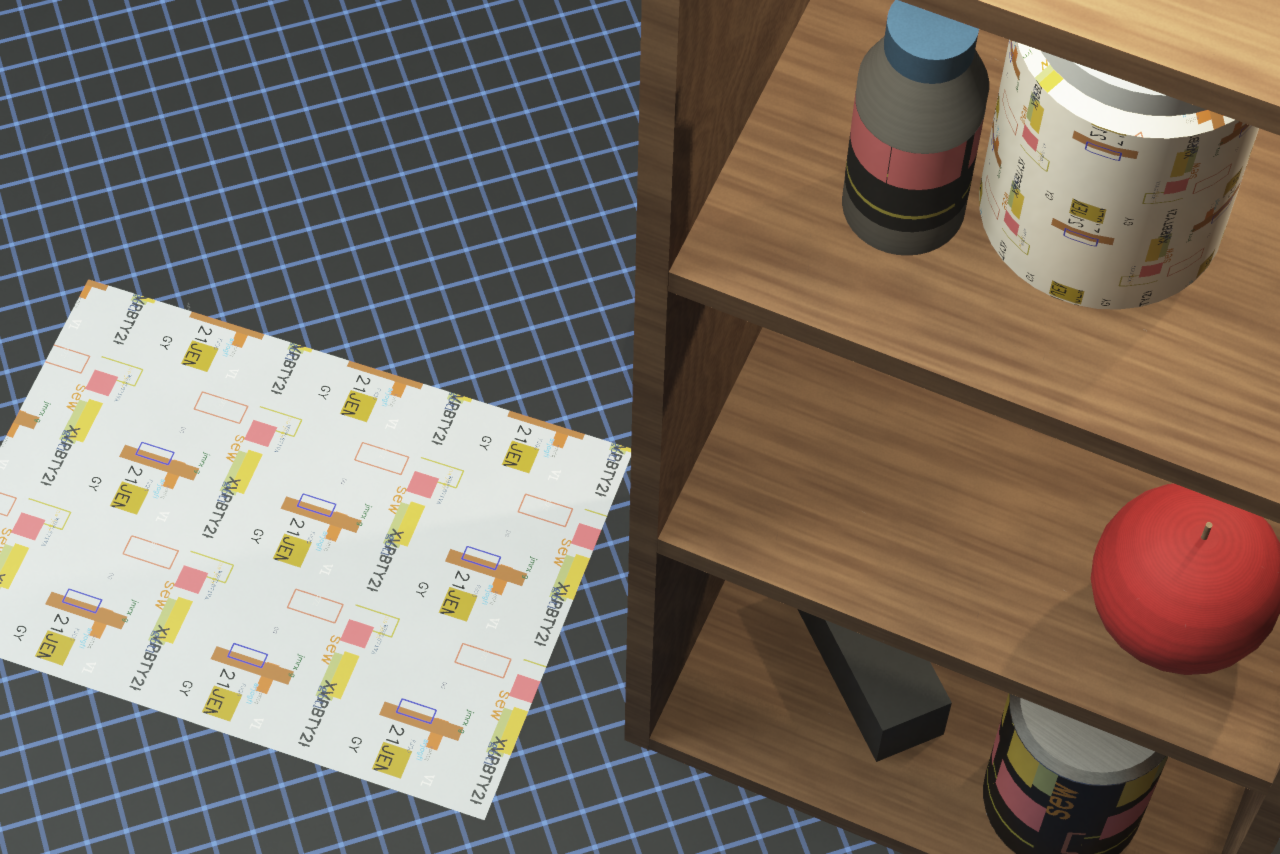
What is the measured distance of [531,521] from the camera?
1.462 m

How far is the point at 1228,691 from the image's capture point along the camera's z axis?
1.186 meters

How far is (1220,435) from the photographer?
1011mm

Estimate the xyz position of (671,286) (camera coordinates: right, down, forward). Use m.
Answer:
(0.011, -0.050, 1.048)

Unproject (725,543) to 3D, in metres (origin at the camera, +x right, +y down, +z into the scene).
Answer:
(0.035, 0.048, 1.215)

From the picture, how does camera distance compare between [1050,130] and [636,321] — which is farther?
[636,321]

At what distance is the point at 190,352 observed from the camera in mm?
1507

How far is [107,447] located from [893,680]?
1.350 ft

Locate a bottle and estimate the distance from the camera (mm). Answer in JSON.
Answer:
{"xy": [914, 132], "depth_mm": 982}

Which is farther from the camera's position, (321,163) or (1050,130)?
(321,163)

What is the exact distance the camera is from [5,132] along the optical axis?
157.3cm

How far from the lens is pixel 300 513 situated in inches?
57.56

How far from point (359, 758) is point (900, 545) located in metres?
0.319

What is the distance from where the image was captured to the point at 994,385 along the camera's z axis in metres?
1.019

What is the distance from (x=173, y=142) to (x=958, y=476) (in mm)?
536

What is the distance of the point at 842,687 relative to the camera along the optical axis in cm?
139.8

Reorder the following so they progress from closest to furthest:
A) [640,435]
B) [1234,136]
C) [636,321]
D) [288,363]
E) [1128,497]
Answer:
1. [1234,136]
2. [636,321]
3. [640,435]
4. [1128,497]
5. [288,363]

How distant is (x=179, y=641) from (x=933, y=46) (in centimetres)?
60.7
